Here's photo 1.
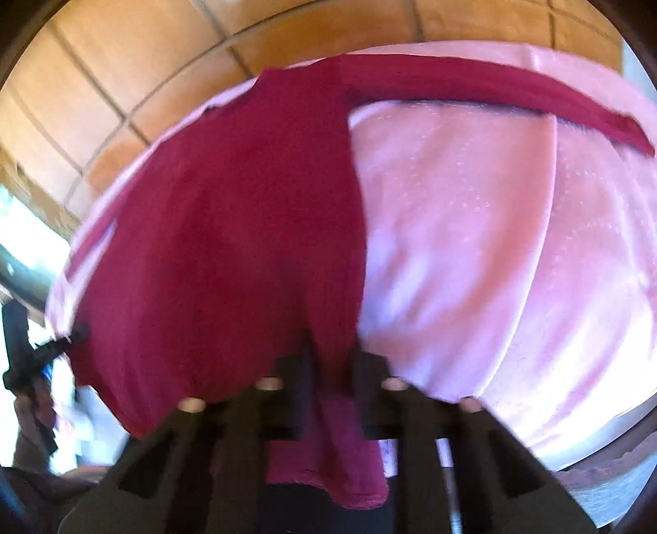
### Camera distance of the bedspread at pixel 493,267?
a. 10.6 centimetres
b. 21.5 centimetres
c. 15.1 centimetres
a.

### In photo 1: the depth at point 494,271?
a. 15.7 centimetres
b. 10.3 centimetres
b.

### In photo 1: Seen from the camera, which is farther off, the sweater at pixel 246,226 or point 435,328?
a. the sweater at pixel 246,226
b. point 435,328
a.

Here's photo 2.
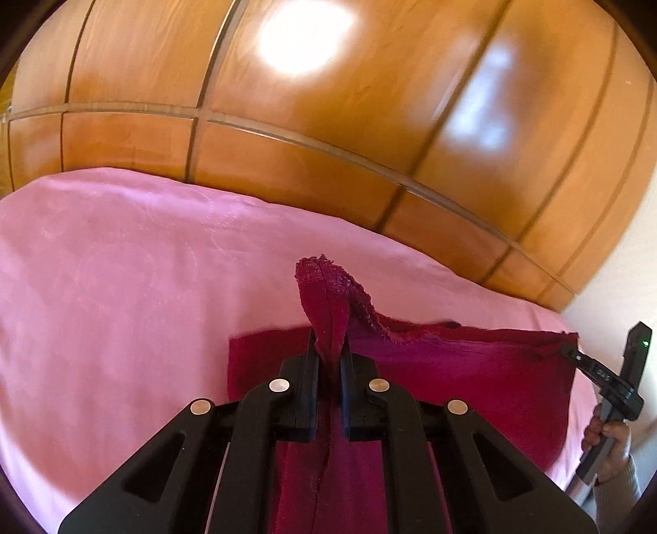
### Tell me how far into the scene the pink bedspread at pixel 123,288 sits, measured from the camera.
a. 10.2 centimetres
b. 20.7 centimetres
b.

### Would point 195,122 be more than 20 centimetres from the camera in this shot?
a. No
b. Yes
b.

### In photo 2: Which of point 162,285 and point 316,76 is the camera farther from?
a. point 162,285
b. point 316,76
b.

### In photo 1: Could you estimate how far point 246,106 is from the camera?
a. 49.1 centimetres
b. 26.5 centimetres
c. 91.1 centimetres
b.

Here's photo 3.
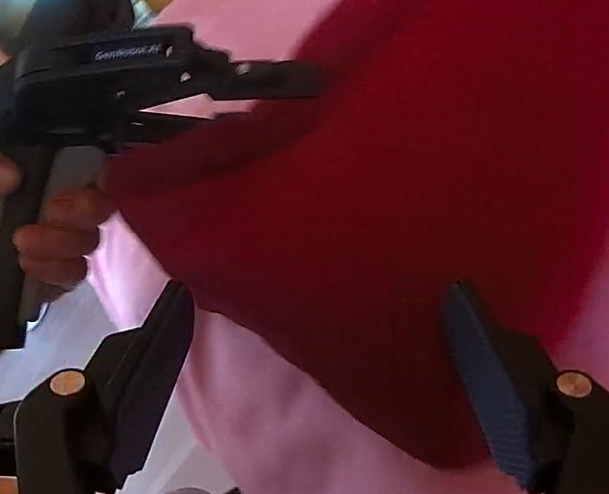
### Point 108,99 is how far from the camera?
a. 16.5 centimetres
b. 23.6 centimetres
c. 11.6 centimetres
a.

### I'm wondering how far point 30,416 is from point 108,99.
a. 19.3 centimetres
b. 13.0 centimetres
b.

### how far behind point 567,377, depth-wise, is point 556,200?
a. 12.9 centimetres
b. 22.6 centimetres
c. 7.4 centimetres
c.

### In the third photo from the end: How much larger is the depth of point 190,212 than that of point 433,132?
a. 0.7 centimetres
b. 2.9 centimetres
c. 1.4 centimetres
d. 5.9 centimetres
b.

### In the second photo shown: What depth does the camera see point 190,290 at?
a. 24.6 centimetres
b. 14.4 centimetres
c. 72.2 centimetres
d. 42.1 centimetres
a.

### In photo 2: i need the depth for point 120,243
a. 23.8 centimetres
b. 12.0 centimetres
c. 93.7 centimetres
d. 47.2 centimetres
a.

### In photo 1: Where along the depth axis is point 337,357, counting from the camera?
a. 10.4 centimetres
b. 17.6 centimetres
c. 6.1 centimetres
a.

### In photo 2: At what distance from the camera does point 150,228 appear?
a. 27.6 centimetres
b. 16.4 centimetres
a.

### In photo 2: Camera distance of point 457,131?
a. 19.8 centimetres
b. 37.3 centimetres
b.

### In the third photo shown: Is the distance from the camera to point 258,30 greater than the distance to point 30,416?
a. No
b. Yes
b.

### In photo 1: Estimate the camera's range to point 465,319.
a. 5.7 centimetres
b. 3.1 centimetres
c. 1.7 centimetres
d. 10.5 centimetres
d.

